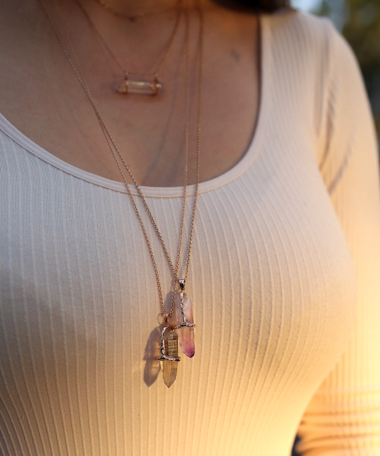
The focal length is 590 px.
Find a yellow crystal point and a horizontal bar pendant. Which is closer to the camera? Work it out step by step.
Yellow crystal point: at (171, 353), depth ~ 39.0 cm
Horizontal bar pendant: at (138, 86), depth ~ 48.0 cm
Compare the depths: 39.0 < 48.0
Closer: yellow crystal point
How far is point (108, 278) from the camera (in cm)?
38.3
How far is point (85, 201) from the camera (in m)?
0.396
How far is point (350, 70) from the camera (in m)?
0.537
